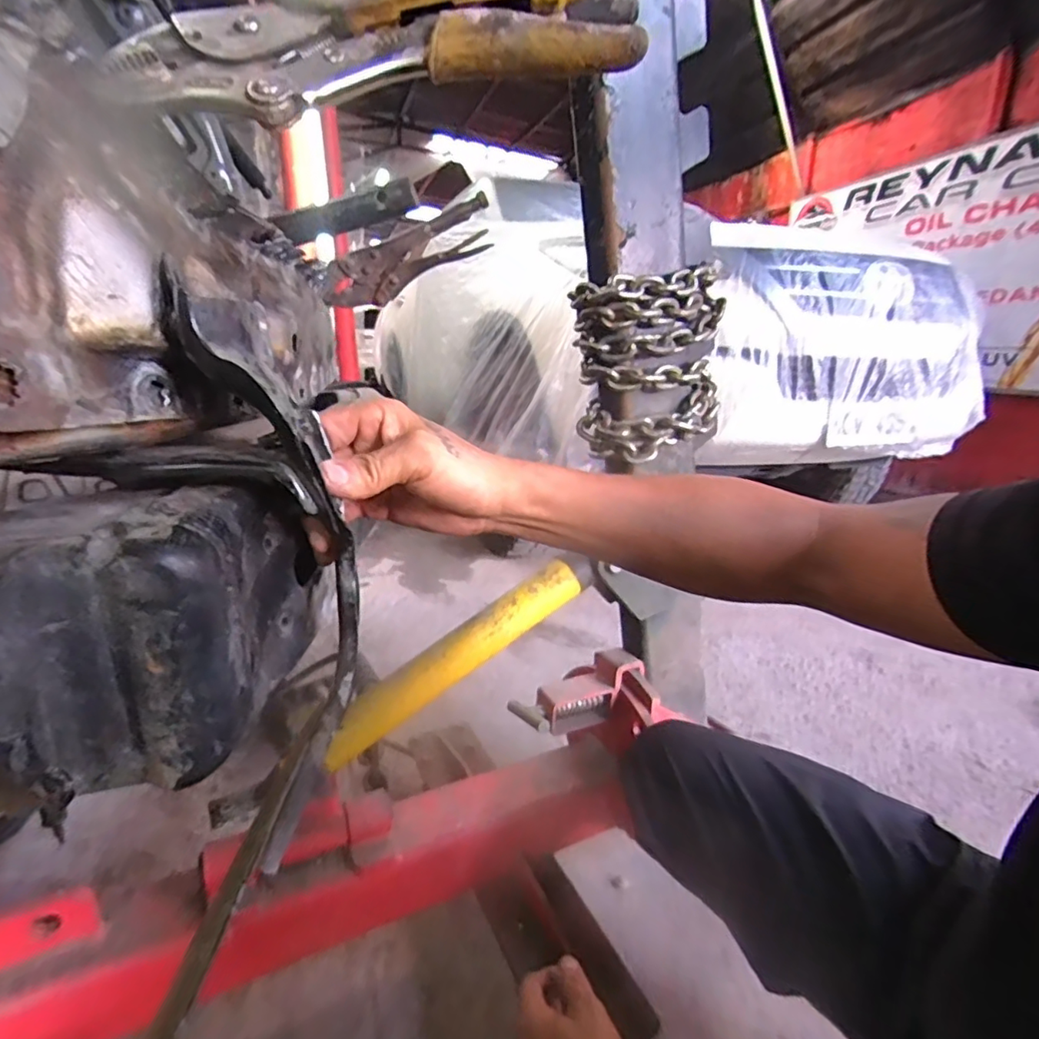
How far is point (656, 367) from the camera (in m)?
0.656
